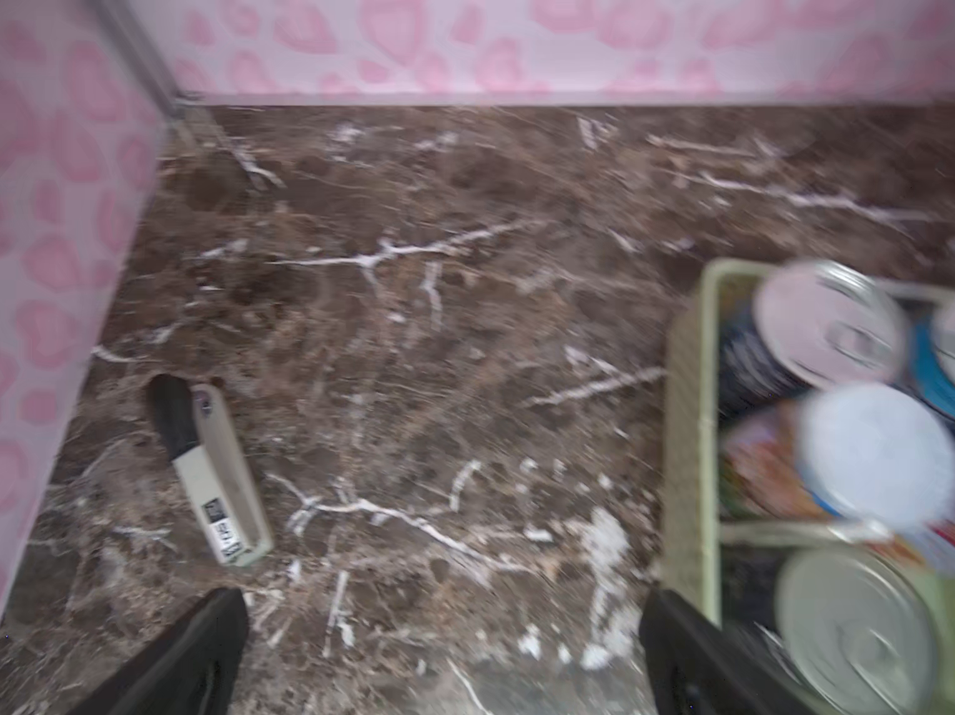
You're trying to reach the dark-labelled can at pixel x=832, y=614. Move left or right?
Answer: The dark-labelled can at pixel x=832, y=614? right.
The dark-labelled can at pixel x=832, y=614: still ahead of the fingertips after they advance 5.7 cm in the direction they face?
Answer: yes
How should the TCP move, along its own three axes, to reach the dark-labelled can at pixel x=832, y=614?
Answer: Move the gripper 19.4 cm right, 10.6 cm down and 7.3 cm forward.
